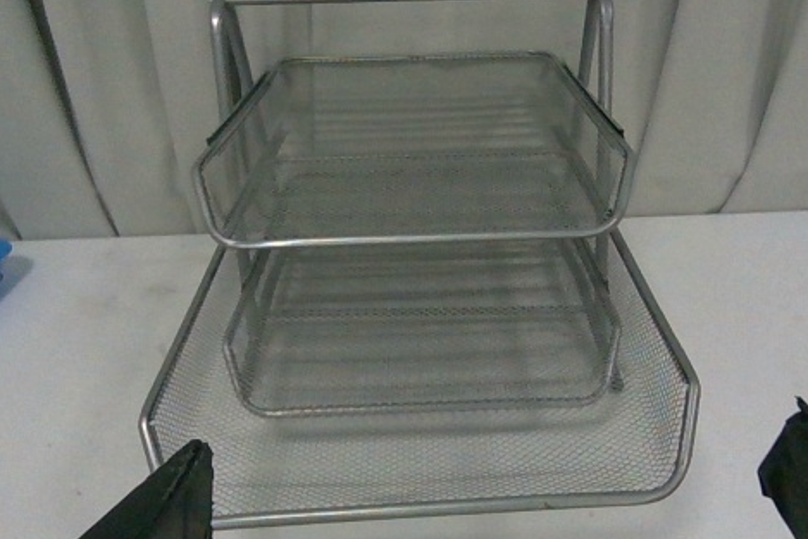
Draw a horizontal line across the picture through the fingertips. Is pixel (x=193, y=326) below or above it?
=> Above.
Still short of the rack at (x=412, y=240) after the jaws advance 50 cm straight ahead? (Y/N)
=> N.
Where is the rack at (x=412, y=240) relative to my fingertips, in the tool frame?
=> Left by 0.8 cm, down by 10.3 cm, forward by 27.9 cm.
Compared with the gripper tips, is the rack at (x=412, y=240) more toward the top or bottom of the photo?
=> Top.
